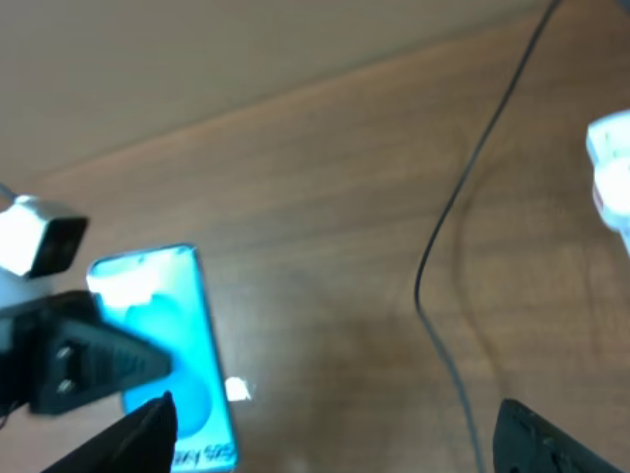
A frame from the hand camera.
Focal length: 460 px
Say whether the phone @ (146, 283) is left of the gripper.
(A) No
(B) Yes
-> B
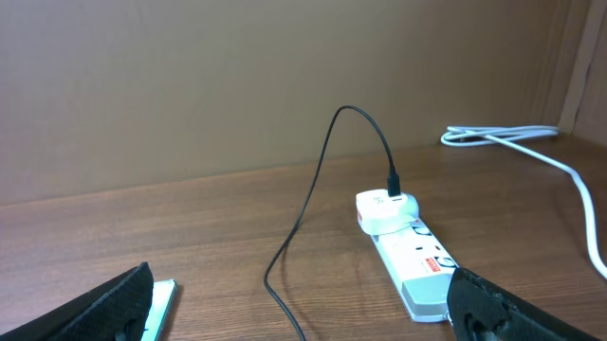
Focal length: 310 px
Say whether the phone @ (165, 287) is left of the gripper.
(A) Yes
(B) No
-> A
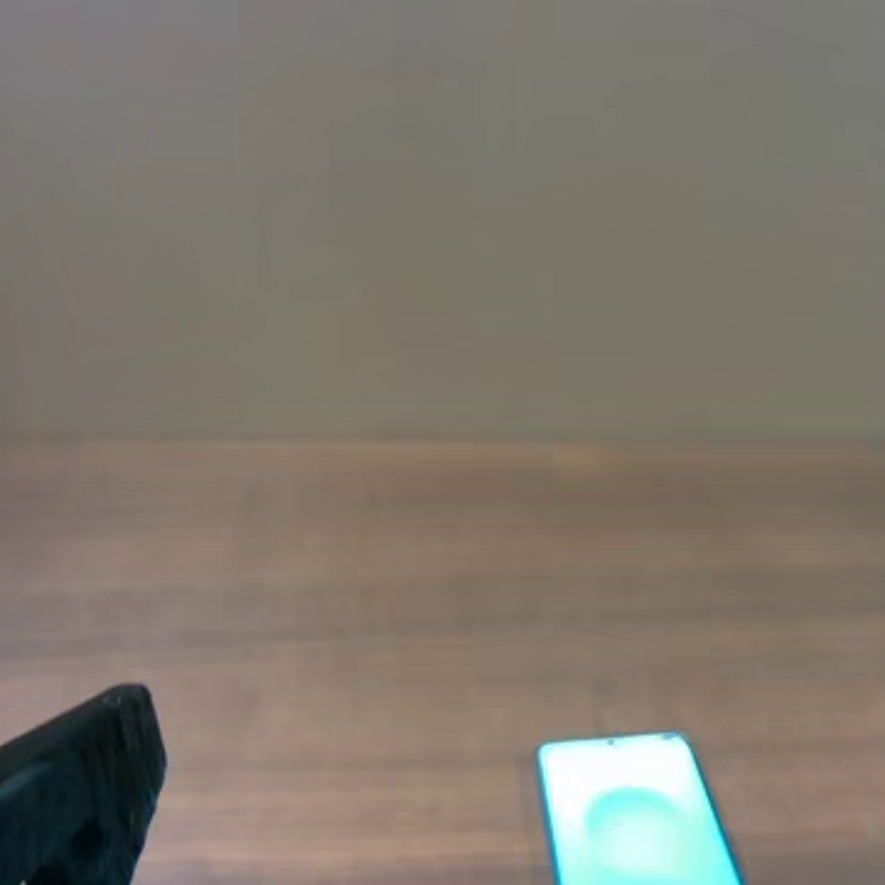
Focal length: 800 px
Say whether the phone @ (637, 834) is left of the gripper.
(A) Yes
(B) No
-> B
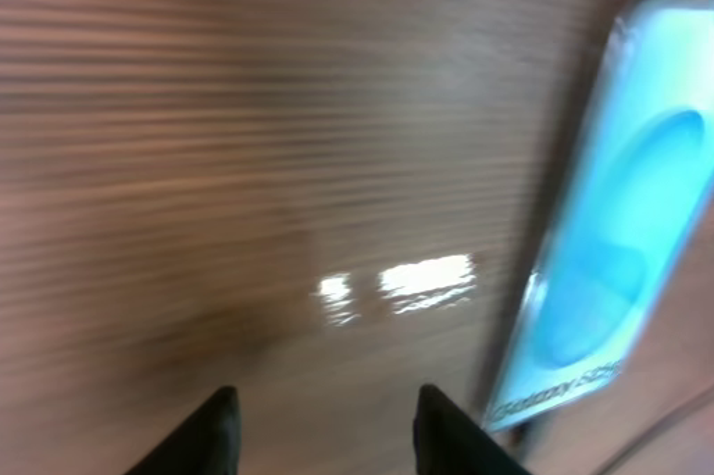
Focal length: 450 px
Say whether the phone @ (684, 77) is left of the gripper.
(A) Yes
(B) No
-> B
